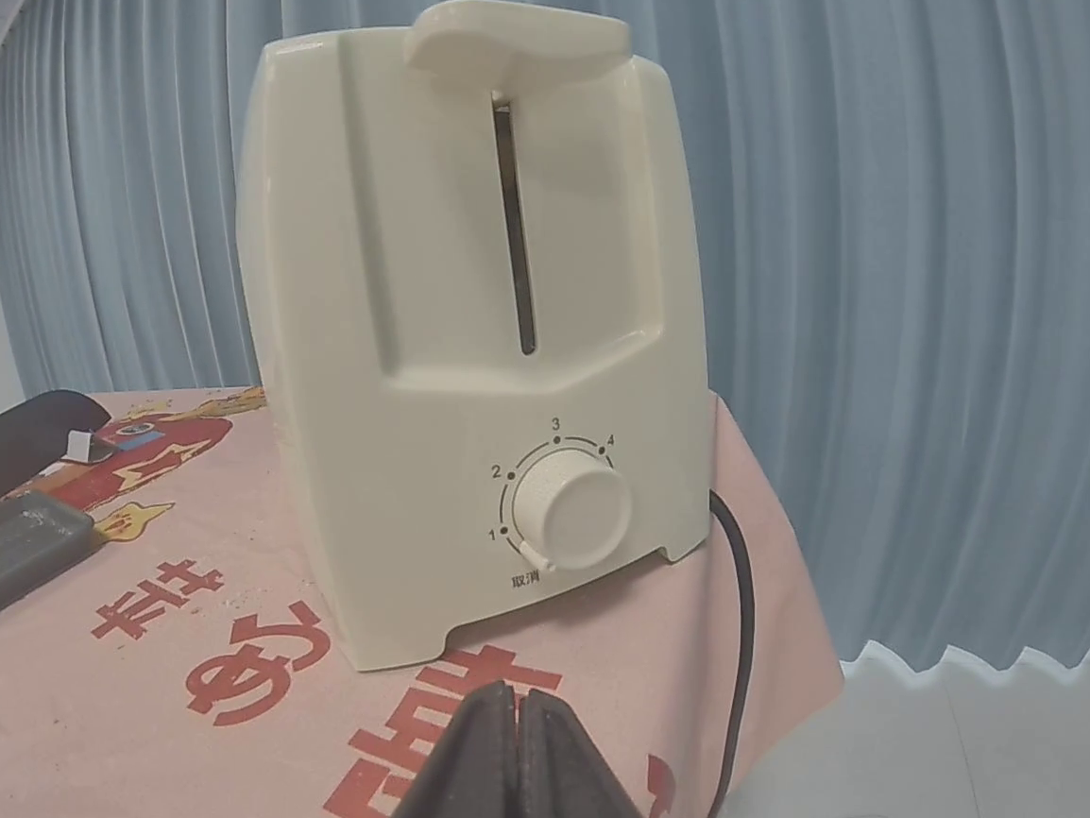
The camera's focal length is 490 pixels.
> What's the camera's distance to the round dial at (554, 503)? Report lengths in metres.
Close to 0.119 metres.
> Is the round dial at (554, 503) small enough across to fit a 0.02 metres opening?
No
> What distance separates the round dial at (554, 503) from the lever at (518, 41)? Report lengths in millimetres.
Looks like 111 millimetres.
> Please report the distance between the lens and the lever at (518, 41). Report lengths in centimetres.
9.4 centimetres, roughly.
